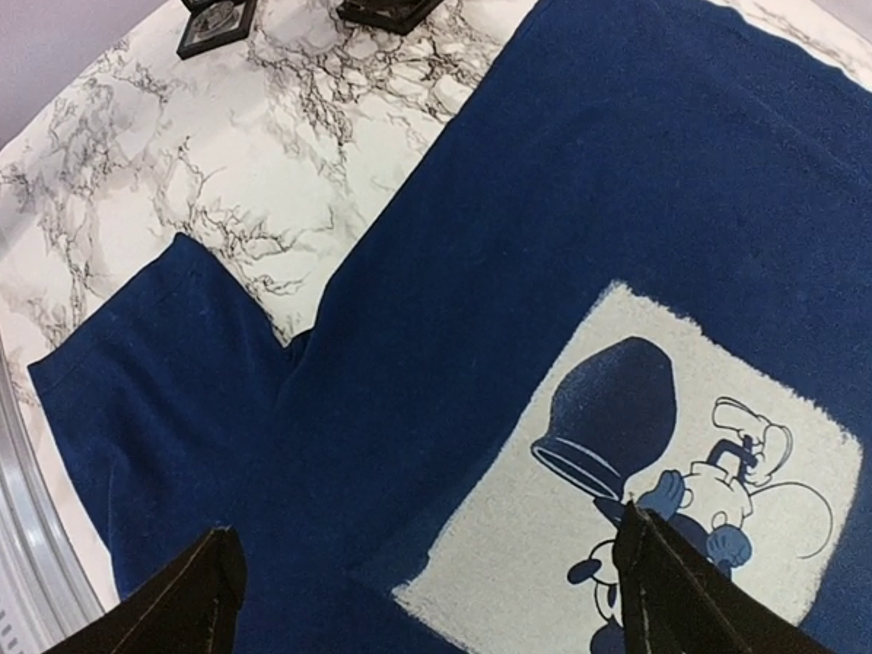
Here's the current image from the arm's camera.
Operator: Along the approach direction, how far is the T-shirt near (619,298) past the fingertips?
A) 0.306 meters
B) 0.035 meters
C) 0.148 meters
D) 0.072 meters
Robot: C
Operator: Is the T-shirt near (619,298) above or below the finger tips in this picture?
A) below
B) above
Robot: B
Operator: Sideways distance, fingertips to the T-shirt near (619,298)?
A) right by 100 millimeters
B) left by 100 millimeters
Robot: A
